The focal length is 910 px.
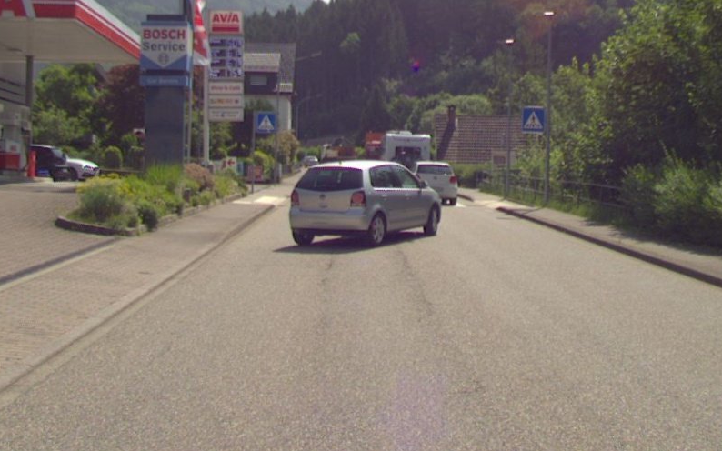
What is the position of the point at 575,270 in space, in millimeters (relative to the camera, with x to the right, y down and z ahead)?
(2756, 558, 11665)

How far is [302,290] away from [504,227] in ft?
31.2

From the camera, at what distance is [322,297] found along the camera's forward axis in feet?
30.7

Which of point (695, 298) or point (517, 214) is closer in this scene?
point (695, 298)

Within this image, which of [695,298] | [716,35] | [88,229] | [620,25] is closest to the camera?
[695,298]

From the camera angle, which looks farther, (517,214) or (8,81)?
(8,81)

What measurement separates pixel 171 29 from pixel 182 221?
230 inches

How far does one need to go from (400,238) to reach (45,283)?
22.8 feet

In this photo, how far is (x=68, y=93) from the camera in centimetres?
5625

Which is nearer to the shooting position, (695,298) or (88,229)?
(695,298)

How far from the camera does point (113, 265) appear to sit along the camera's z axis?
1162 cm

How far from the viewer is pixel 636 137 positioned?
2405cm

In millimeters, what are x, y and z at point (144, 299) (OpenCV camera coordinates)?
(-2193, 721, 9327)

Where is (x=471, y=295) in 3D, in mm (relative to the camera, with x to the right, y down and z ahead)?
(1126, 676, 9231)

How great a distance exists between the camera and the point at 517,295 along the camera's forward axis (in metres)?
9.37

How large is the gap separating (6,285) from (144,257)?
3259 millimetres

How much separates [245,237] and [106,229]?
7.93ft

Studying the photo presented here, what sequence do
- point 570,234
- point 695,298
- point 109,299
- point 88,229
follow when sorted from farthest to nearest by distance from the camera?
point 570,234, point 88,229, point 695,298, point 109,299

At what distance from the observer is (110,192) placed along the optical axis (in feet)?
53.6

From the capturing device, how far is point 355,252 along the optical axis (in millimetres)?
13465

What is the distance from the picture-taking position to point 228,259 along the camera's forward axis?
506 inches

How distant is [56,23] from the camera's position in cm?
2447

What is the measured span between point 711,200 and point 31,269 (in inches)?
446
